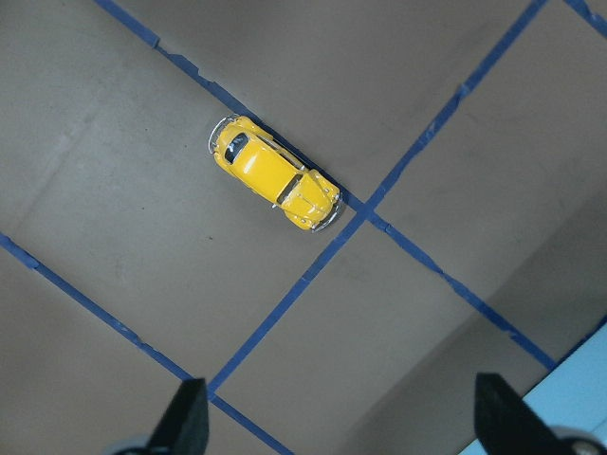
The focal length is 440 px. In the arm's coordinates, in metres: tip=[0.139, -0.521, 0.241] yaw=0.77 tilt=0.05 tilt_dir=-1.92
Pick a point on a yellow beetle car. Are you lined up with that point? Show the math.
Yellow beetle car: pixel (245, 151)
Going straight down, the gripper lands at: (330, 255)
Offset right in the picture ≈ -0.067 m
Offset up in the picture ≈ 0.094 m
Picture right, in the arm's axes = (cos(yaw), sin(yaw)) = (cos(0.77), sin(0.77)) = (0.718, 0.696)
Picture up, in the arm's axes = (-sin(yaw), cos(yaw)) = (-0.696, 0.718)
Move = offset right × picture right + offset up × picture up = -0.067 × (0.718, 0.696) + 0.094 × (-0.696, 0.718) = (-0.114, 0.021) m
Target = tip + move = (0.139, -0.521) + (-0.114, 0.021) = (0.025, -0.500) m
Length of the move = √((-0.114)² + 0.021²) = 0.116 m
Lined up (within 0.02 m)? 0.116 ≥ 0.02, so no
